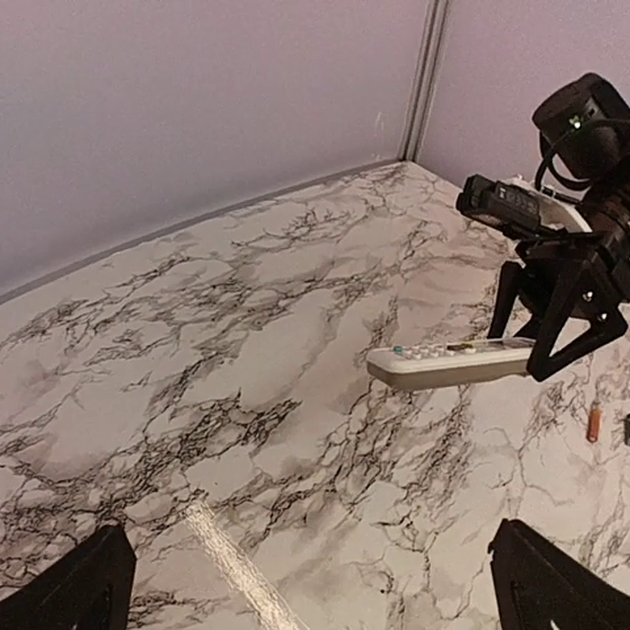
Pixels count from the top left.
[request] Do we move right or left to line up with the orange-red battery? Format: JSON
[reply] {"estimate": "right"}
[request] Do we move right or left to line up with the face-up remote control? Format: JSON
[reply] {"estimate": "right"}
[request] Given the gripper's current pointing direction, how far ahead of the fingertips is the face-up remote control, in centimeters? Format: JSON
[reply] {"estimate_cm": 15.0}
